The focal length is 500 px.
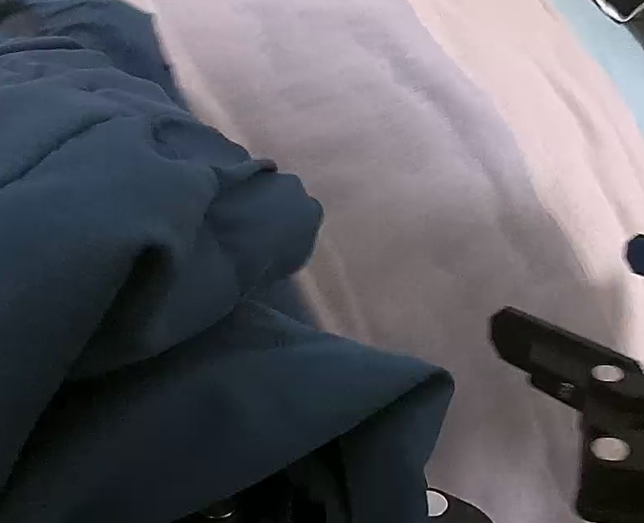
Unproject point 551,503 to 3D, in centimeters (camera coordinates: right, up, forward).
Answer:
(12.1, -12.5, 21.8)

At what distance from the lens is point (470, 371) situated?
228 mm

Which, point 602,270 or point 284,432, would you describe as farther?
point 602,270

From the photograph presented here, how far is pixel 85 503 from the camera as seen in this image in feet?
0.224

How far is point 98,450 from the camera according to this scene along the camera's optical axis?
0.070m

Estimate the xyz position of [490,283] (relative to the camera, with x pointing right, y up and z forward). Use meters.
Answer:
(0.086, -0.011, 0.244)

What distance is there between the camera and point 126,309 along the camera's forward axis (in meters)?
0.071

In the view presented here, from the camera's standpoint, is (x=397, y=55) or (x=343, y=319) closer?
(x=343, y=319)

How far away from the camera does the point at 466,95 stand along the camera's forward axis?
0.912ft

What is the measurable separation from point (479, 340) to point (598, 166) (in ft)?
0.539

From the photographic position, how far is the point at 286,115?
0.240 m

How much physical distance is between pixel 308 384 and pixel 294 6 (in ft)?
0.819

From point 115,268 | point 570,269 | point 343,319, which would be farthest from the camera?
point 570,269

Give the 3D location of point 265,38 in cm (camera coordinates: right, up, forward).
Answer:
(-3.1, 12.2, 25.1)

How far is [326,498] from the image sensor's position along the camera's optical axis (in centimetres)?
8.0

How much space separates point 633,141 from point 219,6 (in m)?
0.305

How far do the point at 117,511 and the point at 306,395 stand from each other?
0.038 metres

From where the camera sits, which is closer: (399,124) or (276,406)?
(276,406)

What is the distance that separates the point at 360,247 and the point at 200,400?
0.162 m

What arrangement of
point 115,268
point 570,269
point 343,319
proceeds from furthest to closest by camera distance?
point 570,269 → point 343,319 → point 115,268

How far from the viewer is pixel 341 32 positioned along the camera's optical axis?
0.267 metres

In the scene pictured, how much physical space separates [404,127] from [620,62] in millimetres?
252

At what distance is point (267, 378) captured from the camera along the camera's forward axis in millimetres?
80
